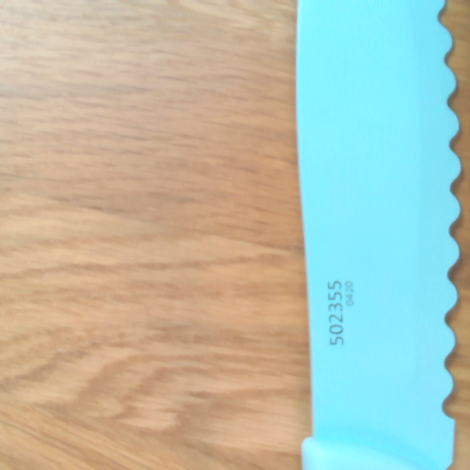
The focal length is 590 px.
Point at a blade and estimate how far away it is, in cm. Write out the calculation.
Location: (378, 124)
Endpoints: (304, 236), (448, 233)
Size in the image = sqrt((448 - 304)^2 + (236 - 233)^2) = 144 px
True size: about 3.2 cm
Distance = focal length * true size / size in the image = 590 * 3.2 / 144 = 13.1 cm
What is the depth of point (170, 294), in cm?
13.7
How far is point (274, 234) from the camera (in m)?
0.137
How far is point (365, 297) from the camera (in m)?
0.133
